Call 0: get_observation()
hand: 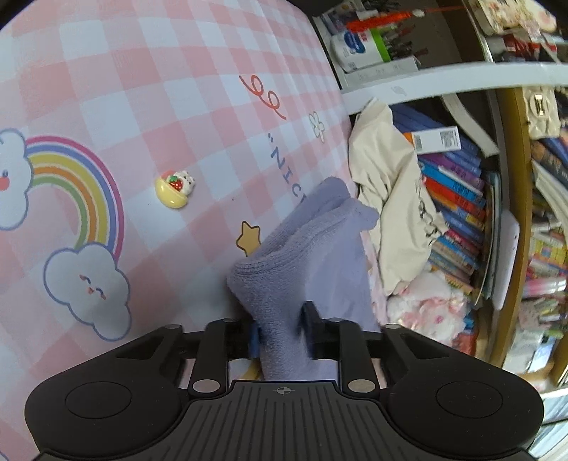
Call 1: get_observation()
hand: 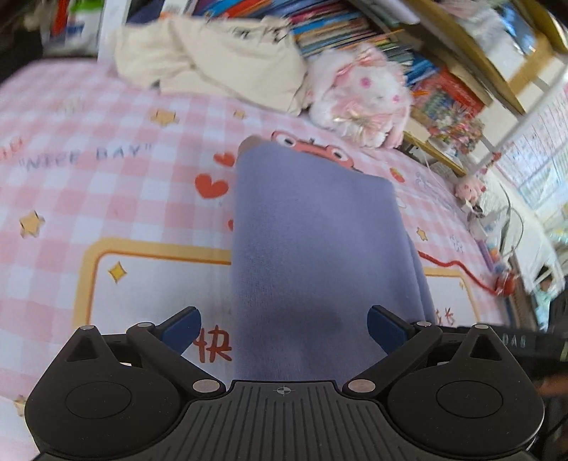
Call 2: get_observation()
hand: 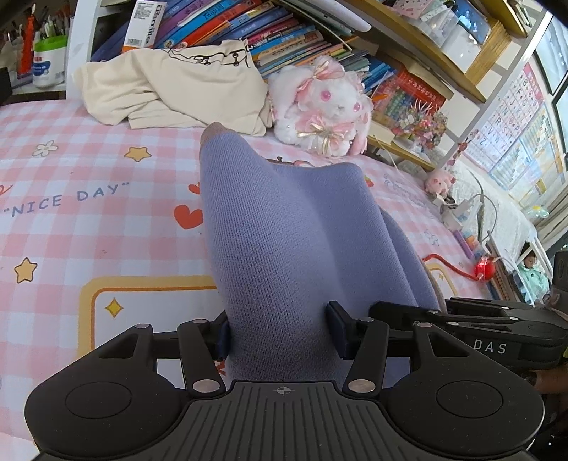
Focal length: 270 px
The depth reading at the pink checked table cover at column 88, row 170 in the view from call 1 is 19.5 cm.
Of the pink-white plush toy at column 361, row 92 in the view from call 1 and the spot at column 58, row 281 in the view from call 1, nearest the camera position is the spot at column 58, row 281 in the view from call 1.
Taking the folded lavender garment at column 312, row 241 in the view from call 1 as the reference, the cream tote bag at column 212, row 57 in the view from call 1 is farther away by 14.5 cm.
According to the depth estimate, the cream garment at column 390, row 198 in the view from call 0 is 41.1 cm from the camera.
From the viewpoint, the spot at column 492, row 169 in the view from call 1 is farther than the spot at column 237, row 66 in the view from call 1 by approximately 58.6 cm.
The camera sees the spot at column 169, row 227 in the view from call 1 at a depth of 20.6 cm.
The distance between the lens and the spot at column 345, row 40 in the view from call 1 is 40.7 cm.
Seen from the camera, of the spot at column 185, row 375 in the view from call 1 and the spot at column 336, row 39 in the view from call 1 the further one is the spot at column 336, row 39 in the view from call 1.
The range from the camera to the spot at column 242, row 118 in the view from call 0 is 17.3 cm.
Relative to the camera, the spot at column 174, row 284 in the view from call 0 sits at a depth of 12.0 cm.
